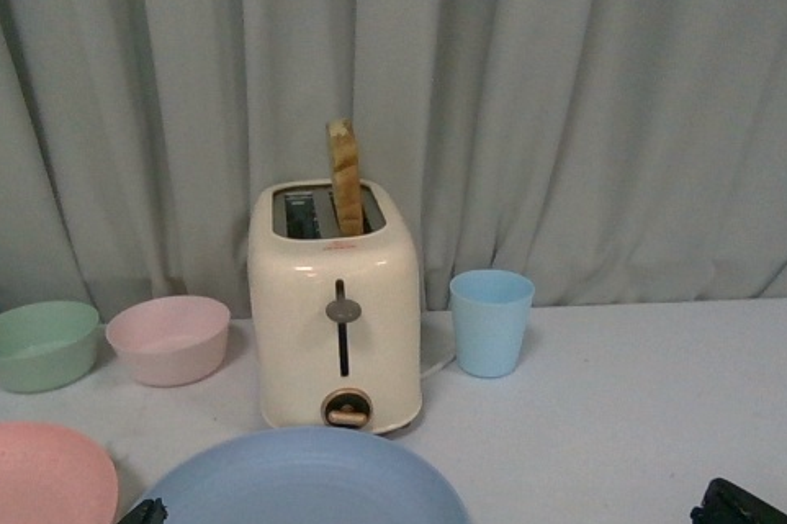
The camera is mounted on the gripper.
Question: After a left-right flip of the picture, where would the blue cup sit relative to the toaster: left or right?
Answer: left

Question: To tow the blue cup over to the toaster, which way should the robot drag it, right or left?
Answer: left

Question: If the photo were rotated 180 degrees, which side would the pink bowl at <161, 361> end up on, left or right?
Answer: right

